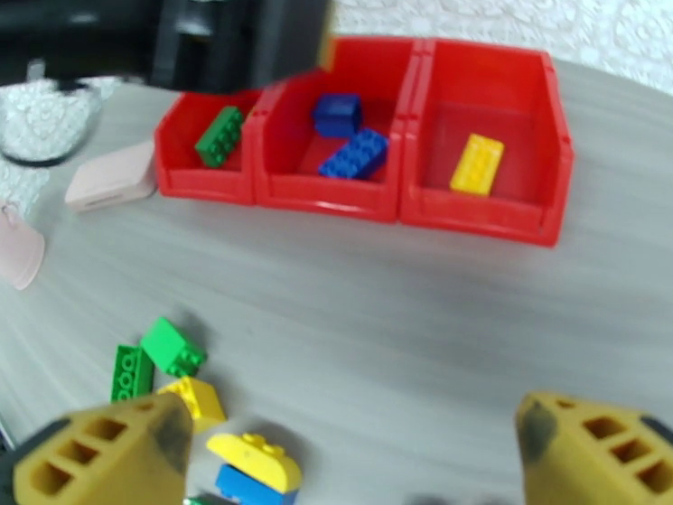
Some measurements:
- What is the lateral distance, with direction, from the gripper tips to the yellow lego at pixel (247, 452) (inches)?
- Relative to the jaws, the side-to-side position of the yellow lego at pixel (247, 452) is 2.9 inches to the left.
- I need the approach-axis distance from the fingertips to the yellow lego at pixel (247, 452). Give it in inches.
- The yellow lego at pixel (247, 452) lies ahead of the gripper tips, along the gripper axis, by 2.3 inches.
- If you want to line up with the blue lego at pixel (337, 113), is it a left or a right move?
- In this image, the blue lego at pixel (337, 113) sits on the gripper's left.
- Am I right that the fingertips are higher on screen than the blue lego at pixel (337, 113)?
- No.
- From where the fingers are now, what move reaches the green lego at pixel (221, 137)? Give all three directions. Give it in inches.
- Along the gripper's own axes, the green lego at pixel (221, 137) is offset from the fingertips by 5.6 inches to the left, 0.2 inches up and 12.3 inches forward.
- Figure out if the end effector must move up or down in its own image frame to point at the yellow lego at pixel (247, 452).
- From the wrist cam's viewpoint, getting the tool on the yellow lego at pixel (247, 452) means going down.
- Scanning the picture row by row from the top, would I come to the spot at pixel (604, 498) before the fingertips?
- No.
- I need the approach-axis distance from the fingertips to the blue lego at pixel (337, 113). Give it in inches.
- In the gripper's forward direction, the gap from the tips to the blue lego at pixel (337, 113) measures 11.7 inches.
